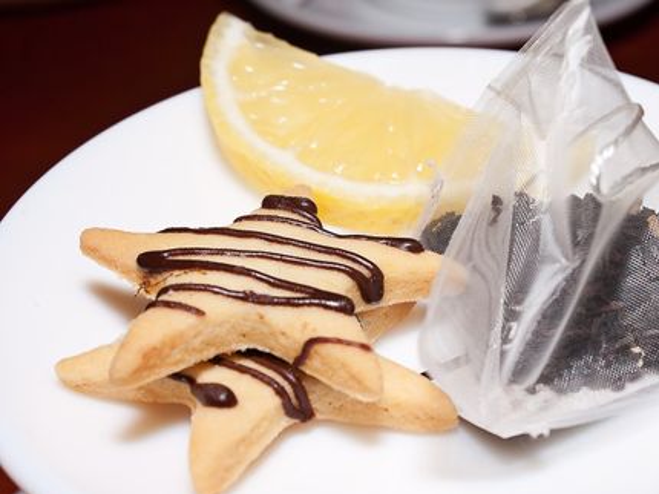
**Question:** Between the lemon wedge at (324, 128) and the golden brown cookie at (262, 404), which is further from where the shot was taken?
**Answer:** the lemon wedge

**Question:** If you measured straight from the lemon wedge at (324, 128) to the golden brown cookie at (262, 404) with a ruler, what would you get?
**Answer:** 7.2 centimeters

